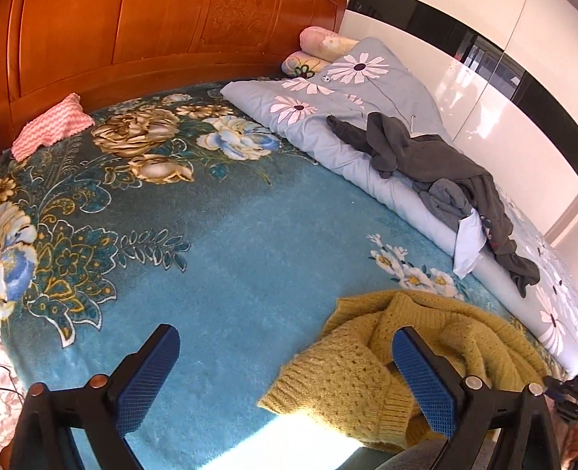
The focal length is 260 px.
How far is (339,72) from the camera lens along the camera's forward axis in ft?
2.73

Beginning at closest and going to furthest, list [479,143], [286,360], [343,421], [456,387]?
[456,387]
[343,421]
[286,360]
[479,143]

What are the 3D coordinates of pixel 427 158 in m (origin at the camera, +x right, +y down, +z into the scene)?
(0.330, -0.187, 0.534)

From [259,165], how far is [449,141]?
1.09m

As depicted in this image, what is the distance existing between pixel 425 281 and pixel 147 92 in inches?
33.78

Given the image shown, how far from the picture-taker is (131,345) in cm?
20.6

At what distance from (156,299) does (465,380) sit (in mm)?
283

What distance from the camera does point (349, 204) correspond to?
0.50m

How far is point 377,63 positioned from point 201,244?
980 mm

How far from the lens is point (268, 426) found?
0.653 feet

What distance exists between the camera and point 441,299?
0.34 metres

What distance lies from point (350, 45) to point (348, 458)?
1.24m

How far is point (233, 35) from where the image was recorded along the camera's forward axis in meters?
0.69

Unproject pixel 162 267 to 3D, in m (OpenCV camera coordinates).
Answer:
(-0.152, 0.037, 0.282)

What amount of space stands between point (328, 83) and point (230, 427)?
1.00 metres

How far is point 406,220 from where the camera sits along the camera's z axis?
0.52m

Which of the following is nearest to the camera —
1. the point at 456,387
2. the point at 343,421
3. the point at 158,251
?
the point at 456,387

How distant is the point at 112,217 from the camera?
0.997ft

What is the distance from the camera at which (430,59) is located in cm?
118.1

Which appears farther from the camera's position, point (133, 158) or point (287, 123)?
point (287, 123)

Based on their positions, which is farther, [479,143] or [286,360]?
[479,143]

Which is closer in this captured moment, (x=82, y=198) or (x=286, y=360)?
(x=286, y=360)

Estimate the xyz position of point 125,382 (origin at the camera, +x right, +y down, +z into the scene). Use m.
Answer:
(-0.051, 0.045, 0.058)
